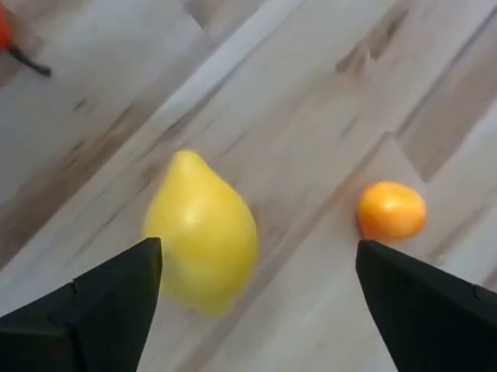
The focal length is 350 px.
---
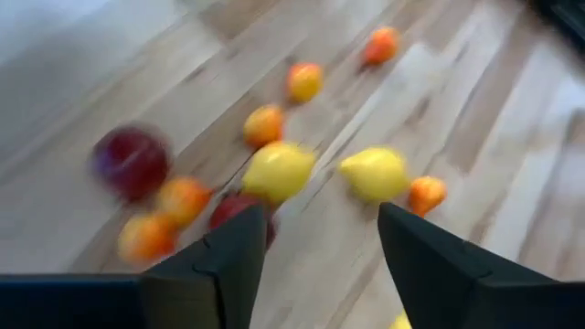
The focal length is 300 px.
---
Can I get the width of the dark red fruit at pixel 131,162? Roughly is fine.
Roughly 44 millimetres
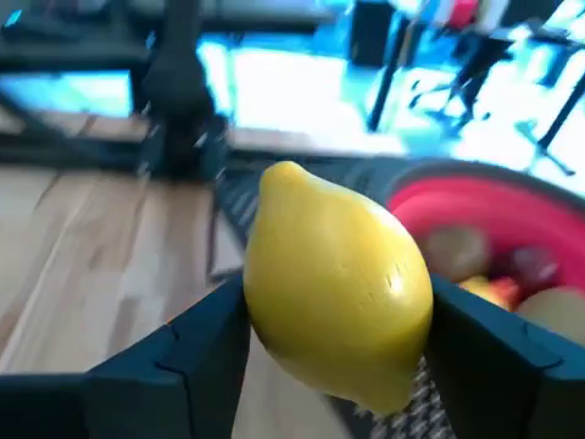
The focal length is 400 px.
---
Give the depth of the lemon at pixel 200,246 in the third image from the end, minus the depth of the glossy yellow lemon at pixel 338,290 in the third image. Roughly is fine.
39 millimetres
